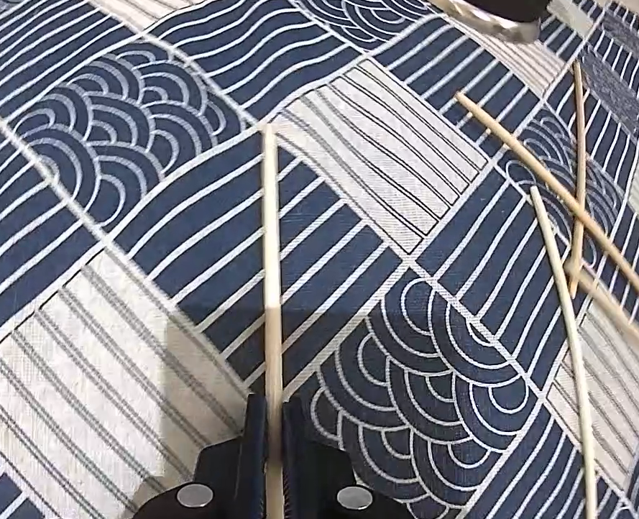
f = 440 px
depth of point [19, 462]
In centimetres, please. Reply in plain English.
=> About 9.8 cm.
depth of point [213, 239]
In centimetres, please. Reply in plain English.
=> About 14.1 cm.
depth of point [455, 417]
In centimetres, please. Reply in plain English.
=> About 14.0 cm.
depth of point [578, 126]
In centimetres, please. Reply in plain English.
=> About 22.8 cm.
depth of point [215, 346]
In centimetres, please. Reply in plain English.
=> About 12.8 cm.
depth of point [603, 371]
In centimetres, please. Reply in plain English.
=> About 16.8 cm.
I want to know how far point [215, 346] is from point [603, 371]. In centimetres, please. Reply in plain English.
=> My estimate is 16.8 cm.
